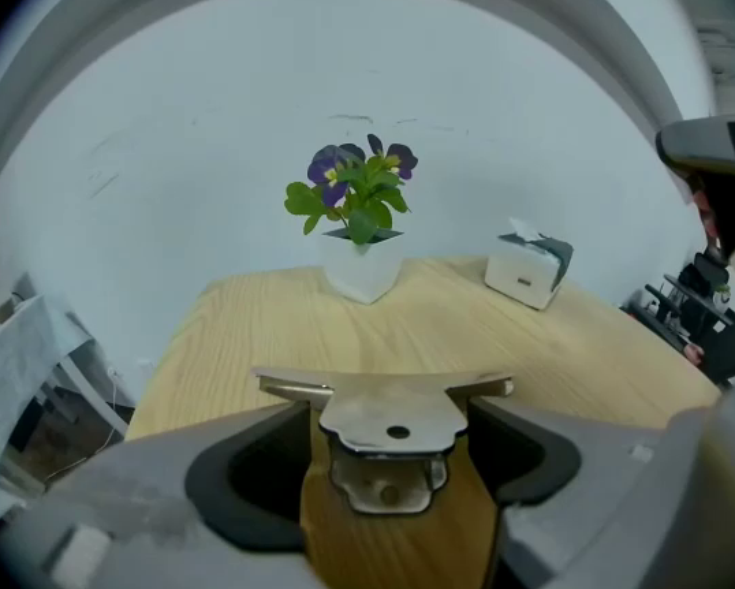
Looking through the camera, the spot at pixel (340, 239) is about 8 in away.
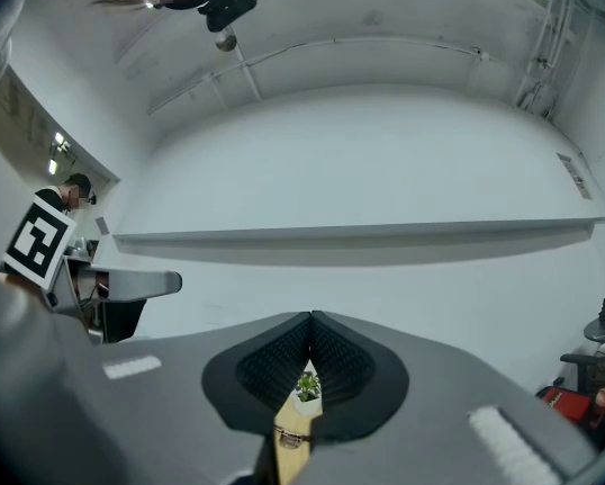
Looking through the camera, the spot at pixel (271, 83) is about 52 in away.
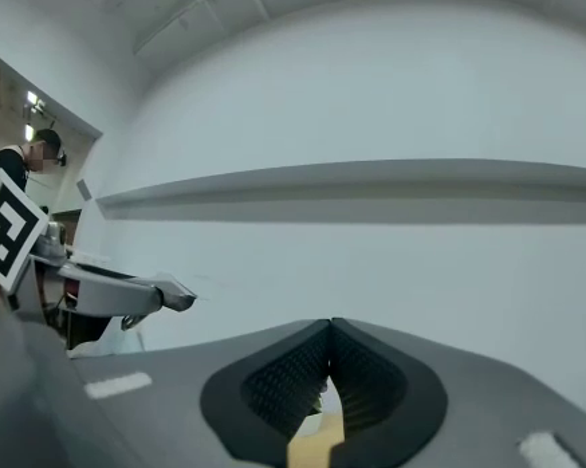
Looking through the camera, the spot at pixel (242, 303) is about 31 in away.
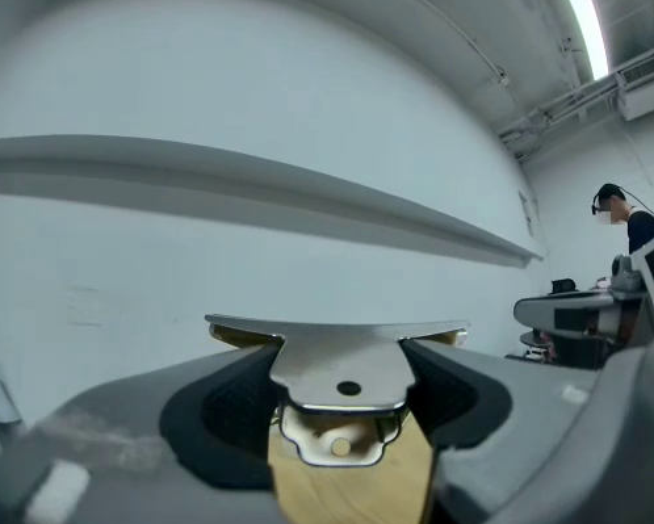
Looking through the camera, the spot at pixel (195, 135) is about 16 in away.
